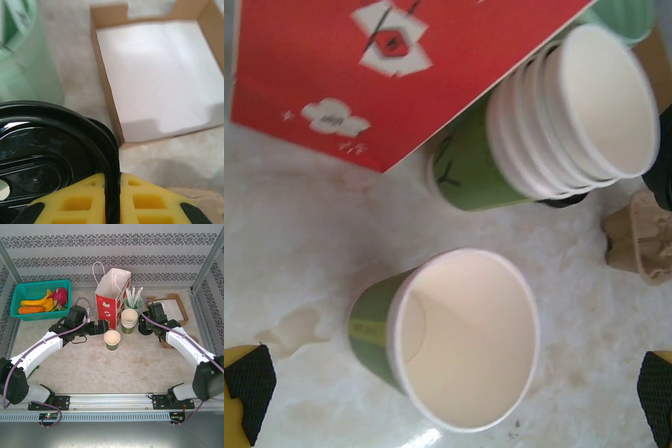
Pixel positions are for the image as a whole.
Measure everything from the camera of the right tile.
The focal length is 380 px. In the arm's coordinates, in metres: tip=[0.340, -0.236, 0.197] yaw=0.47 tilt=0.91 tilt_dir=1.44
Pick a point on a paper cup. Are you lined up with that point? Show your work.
Paper cup: pixel (464, 332)
Where the gripper would land if lowered vertically: (289, 342)
Gap right in the image: about 0.095 m
Gap up in the image: about 0.008 m
Image right, in the arm's axes = (cos(yaw), sin(yaw)) = (cos(0.47), sin(0.47)) = (0.892, 0.453)
Image up, in the arm's axes = (-sin(yaw), cos(yaw)) = (-0.453, 0.892)
Move = gap right * image right + gap up * image up = 0.095 * (0.892, 0.453) + 0.008 * (-0.453, 0.892) = (0.081, 0.050) m
Goal = tip + move = (0.340, -0.236) + (0.081, 0.050) = (0.421, -0.186) m
Distance to move = sqrt(0.081^2 + 0.050^2) = 0.095 m
Lined up (within 0.02 m)? 0.095 >= 0.02, so no
